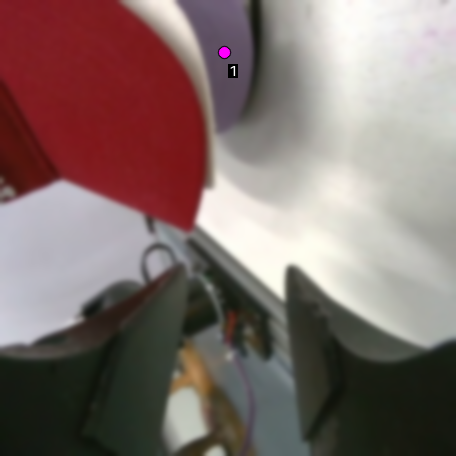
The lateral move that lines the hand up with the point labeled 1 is 8 mm left.
